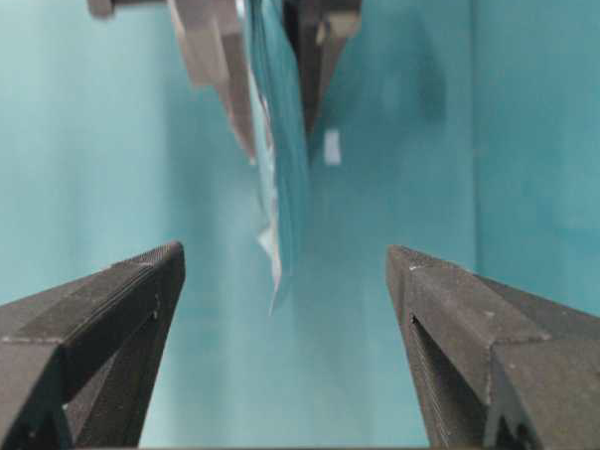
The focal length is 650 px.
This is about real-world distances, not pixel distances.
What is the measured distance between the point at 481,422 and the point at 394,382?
0.273 m

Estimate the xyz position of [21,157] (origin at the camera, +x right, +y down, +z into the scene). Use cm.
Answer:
(-15.4, -3.7, 35.5)

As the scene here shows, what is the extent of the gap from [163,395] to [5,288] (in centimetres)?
10.7

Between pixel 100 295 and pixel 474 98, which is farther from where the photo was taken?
pixel 474 98

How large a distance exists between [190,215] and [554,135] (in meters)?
0.221

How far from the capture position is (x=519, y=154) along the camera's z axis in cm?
38.7

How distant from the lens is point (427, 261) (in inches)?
5.29

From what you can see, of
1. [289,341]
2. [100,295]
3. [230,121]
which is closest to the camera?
[100,295]

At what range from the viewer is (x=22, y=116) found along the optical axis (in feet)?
1.162

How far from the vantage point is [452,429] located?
4.61 inches

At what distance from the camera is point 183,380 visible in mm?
370

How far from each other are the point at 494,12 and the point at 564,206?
0.122m

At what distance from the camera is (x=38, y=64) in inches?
13.93

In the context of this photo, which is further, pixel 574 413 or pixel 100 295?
pixel 100 295

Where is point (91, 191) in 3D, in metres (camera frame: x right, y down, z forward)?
(-0.116, -0.019, 0.360)

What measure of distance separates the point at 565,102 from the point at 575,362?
342 millimetres

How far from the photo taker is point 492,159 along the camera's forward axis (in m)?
0.385

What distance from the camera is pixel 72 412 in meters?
0.117

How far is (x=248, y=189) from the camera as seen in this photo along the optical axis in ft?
1.213

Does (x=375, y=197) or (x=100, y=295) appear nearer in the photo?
(x=100, y=295)

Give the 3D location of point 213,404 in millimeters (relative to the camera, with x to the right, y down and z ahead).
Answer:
(-50, 104, 372)

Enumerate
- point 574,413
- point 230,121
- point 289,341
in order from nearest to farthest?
point 574,413 → point 230,121 → point 289,341

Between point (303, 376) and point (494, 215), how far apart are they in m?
0.149
